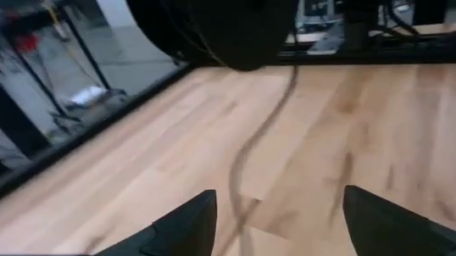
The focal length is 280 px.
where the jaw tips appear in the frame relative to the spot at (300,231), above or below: Above.
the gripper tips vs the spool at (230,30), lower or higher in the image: Lower.
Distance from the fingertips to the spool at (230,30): 3 in.
